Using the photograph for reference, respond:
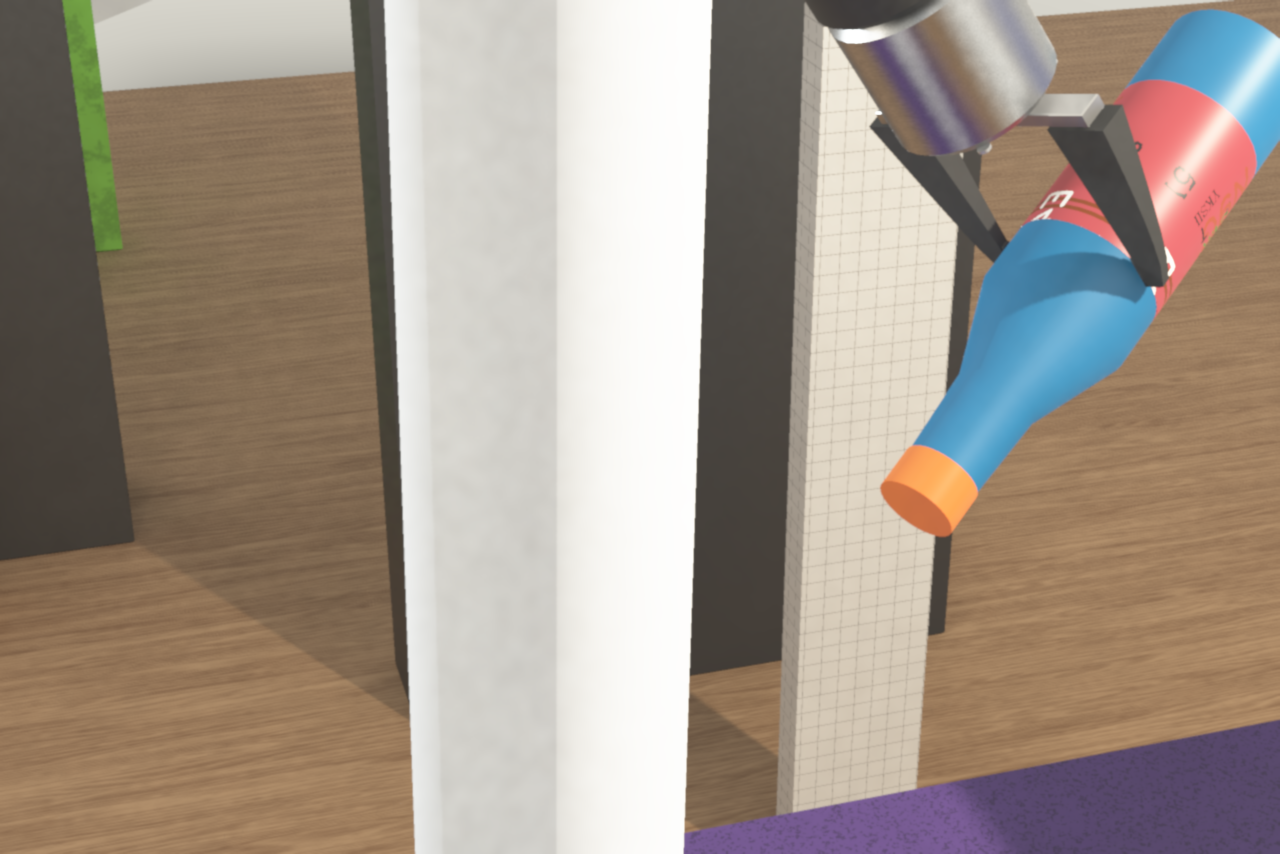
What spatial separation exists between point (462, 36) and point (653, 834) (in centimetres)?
20.3

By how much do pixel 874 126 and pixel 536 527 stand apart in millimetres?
343

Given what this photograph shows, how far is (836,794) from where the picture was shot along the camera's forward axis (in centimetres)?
202.4

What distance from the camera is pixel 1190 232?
0.710 metres

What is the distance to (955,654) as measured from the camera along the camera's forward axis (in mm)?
2479

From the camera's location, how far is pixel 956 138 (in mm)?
652

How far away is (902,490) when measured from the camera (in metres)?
0.680

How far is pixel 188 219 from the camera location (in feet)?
12.999

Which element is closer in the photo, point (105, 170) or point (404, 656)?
point (404, 656)

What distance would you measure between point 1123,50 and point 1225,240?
144.4cm

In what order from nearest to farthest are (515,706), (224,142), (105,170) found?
(515,706) → (105,170) → (224,142)

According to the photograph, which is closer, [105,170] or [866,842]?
[866,842]

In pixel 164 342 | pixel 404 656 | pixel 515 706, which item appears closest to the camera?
pixel 515 706

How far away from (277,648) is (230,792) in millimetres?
306

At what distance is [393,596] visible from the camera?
238.7 cm

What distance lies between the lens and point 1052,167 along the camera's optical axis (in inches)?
167.30

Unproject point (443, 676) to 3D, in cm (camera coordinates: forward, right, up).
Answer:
(45.0, -4.6, -5.8)

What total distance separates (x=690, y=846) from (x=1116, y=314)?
0.328m

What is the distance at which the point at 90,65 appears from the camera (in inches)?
143.08

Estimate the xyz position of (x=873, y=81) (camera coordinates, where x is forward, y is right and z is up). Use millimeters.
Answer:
(651, 79, 117)

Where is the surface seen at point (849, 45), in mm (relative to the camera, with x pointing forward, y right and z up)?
(643, 70, 127)

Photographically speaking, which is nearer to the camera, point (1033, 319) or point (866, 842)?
point (1033, 319)

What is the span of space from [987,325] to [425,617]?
31.6 centimetres
